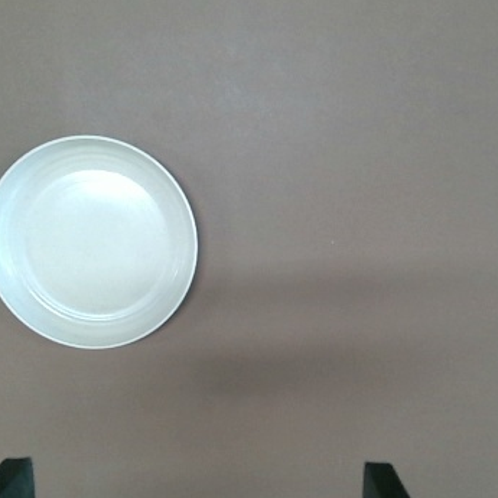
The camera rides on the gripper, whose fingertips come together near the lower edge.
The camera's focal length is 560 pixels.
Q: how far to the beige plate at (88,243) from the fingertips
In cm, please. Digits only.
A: 40
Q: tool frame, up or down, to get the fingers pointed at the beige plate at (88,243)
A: up
